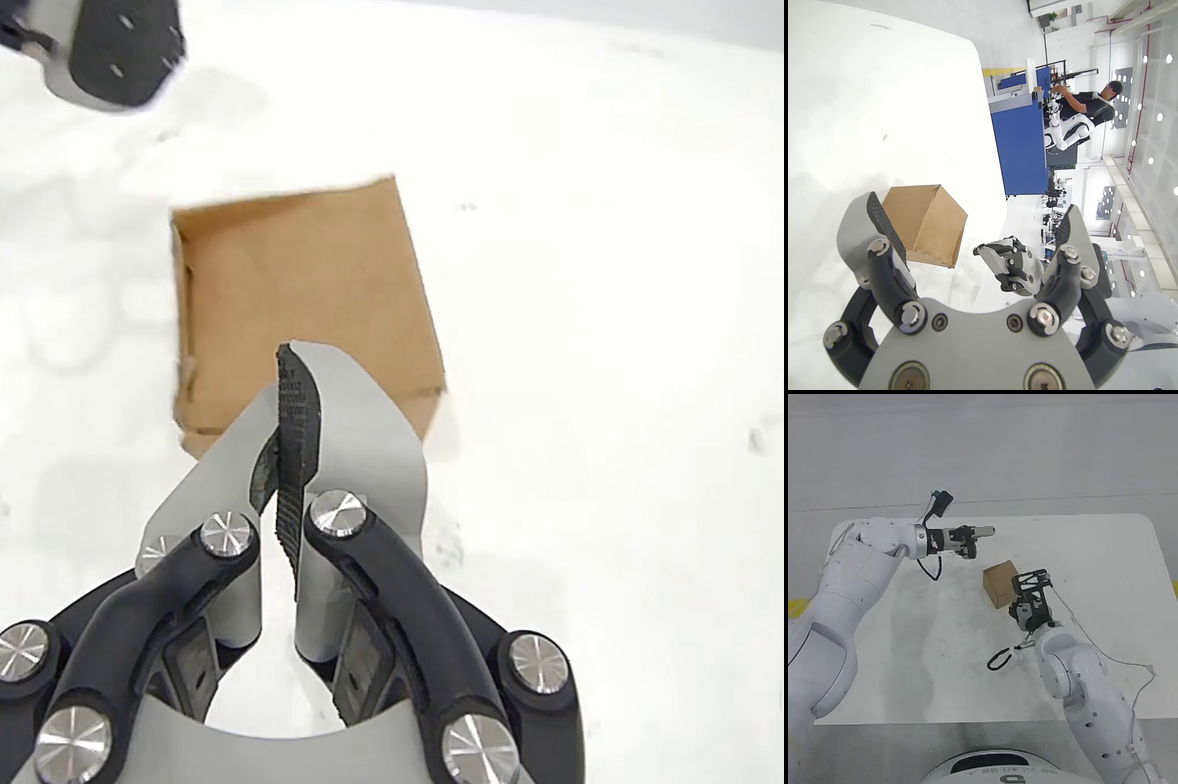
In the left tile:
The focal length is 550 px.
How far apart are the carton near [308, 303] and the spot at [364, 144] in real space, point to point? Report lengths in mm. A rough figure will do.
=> 161
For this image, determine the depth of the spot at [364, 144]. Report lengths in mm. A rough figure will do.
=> 295
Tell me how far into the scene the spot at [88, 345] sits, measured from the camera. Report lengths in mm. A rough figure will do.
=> 249
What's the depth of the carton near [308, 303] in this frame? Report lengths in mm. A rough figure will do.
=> 174
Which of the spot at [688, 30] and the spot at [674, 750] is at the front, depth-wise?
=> spot at [674, 750]
